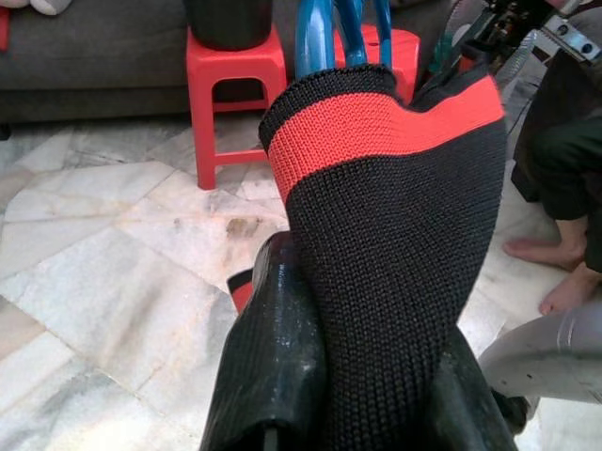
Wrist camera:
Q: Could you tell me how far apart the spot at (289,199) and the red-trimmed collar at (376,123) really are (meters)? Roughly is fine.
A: 0.02
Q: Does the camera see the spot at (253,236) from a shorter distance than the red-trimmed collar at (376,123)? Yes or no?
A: no
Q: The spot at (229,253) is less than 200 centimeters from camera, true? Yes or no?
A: yes
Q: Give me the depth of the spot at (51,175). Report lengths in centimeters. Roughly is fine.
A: 133
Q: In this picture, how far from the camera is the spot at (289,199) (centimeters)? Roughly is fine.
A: 7
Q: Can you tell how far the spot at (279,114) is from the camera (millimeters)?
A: 75
